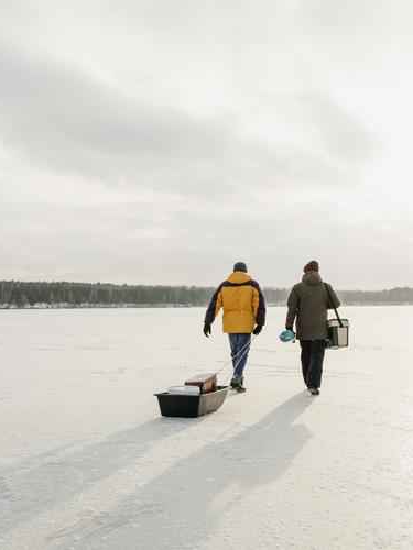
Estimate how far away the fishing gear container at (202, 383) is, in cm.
640.4
